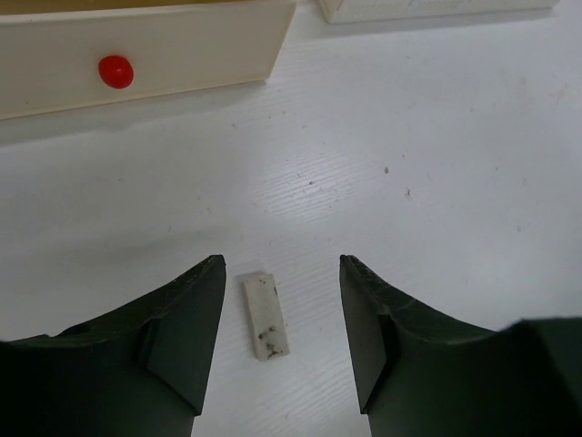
What is the length of the small white block @ 269,334 at its widest or tallest, whichever is longer? Answer: 54 mm.
Quick check: width of the small white block @ 269,334? Answer: 19 mm.
how far is it the red knob @ 115,70 to the small white block @ 269,334 Answer: 186 mm.
